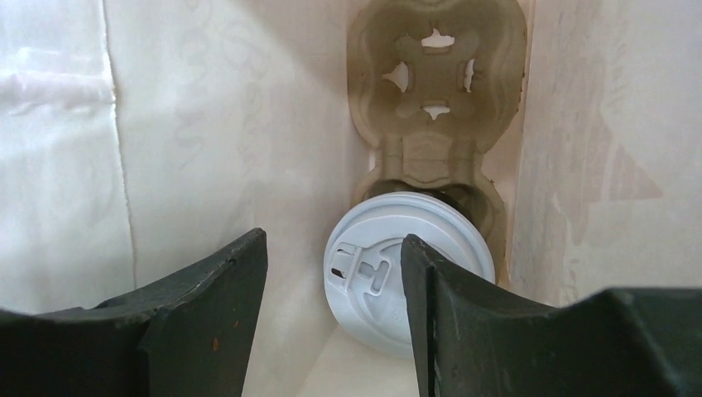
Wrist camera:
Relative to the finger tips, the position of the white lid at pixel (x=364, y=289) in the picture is lower.
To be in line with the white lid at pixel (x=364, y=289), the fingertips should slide 1.4cm to the right.
